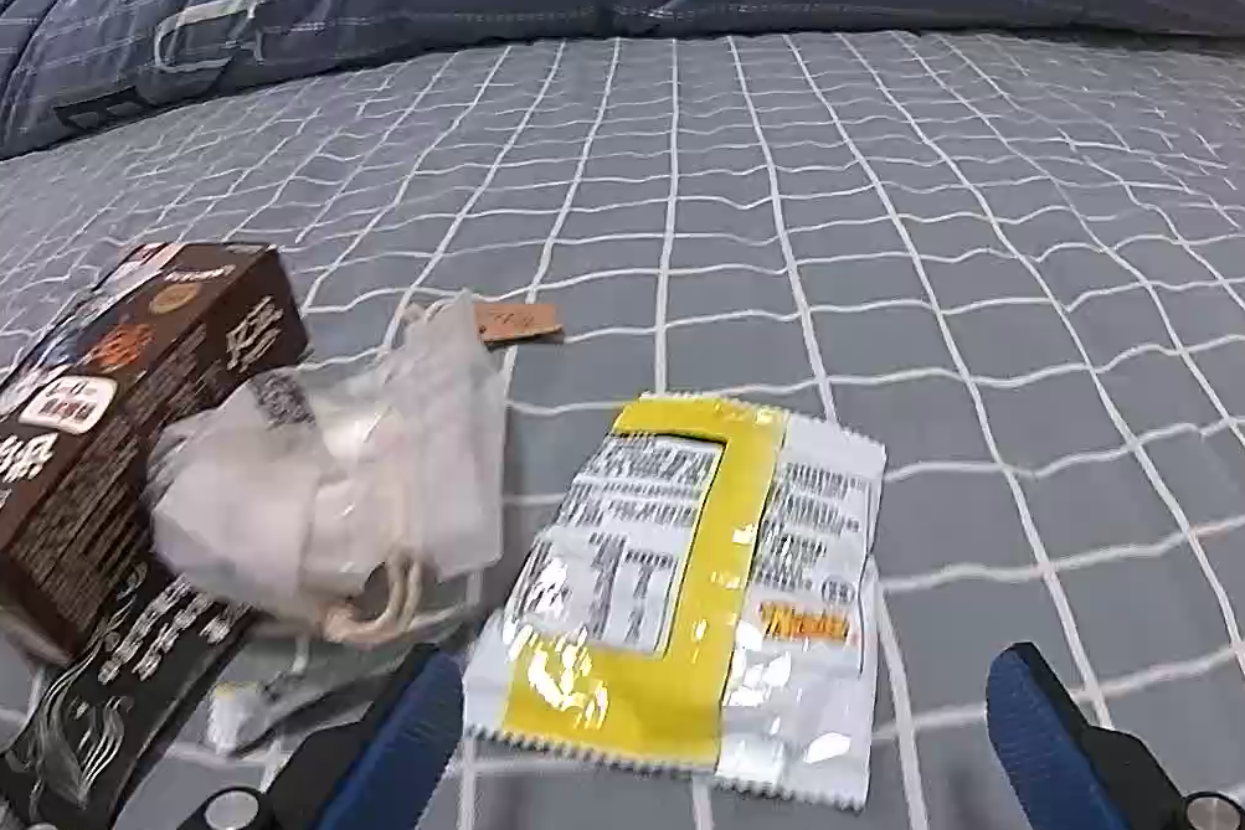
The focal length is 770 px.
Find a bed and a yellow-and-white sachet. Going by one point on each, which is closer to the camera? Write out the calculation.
Bed: pixel (1085, 295), depth ~ 27.3 cm
Yellow-and-white sachet: pixel (699, 591), depth ~ 16.4 cm
Depths: 16.4 < 27.3
Closer to the camera: yellow-and-white sachet
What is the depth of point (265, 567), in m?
0.148
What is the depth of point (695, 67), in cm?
53.4
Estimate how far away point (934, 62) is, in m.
0.548
